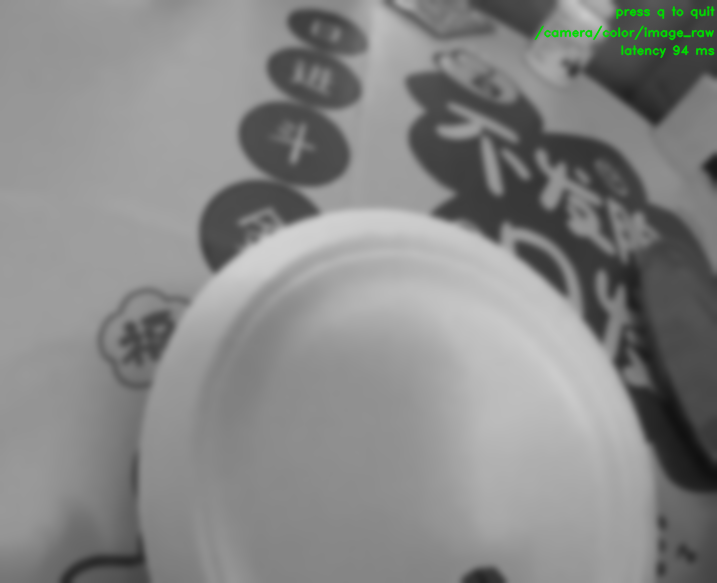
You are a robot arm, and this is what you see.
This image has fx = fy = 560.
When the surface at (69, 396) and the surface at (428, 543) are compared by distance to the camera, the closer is the surface at (69, 396).
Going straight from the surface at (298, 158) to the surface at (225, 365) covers 0.128 m.
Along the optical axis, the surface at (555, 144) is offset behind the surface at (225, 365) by 0.221 m.
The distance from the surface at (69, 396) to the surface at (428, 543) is 0.137 m.
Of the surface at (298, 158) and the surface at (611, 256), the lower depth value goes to the surface at (298, 158).
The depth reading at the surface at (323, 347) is 0.212 m.
